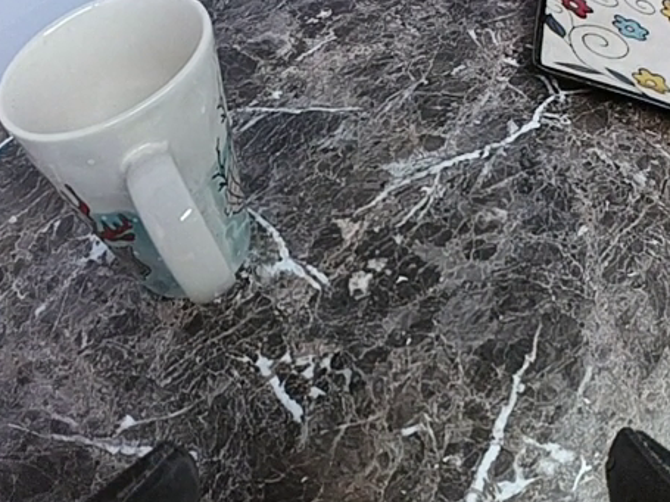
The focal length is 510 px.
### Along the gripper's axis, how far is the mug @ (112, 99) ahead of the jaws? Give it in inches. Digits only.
6.1

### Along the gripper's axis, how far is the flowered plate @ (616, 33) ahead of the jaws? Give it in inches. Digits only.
14.7

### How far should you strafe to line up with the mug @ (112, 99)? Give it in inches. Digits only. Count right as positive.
-5.5

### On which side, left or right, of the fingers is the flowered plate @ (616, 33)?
right

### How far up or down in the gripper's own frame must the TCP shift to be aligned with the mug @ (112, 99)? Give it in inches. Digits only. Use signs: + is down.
-1.8

